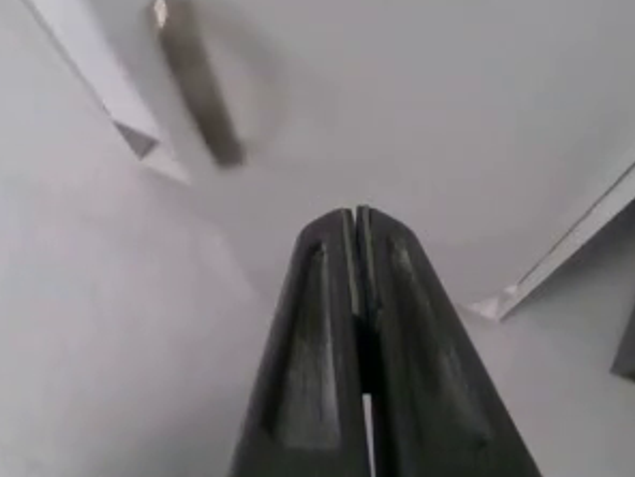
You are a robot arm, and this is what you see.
Question: What's the additional depth of point (1, 11) compared with point (612, 241)? Measure in millimetres. Number only.
Answer: 166

Question: In this photo, does point (31, 194) lie less than 760mm from the point the shot was taken from?
Answer: No.

Question: How far into the scene is point (166, 377), counting from the camera? Measure in millimetres. Number only.
Answer: 1007

Question: Tell me how far into the scene point (161, 222) sits, measured from the camera. Measure in millimetres. Number only.
Answer: 1064

